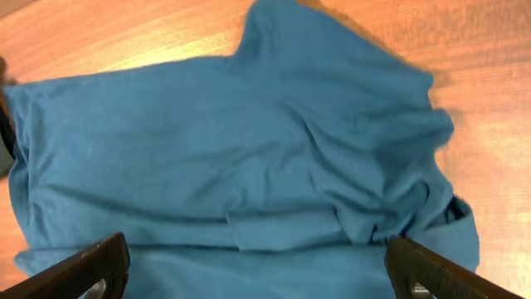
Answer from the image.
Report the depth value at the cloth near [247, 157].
0.323 m.
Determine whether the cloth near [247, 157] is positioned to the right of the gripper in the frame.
No.
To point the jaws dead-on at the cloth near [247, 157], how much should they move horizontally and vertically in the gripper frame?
0.020 m to the left, then 0.073 m down.
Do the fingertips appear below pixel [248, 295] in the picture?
No.
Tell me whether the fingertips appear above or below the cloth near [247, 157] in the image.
Below.
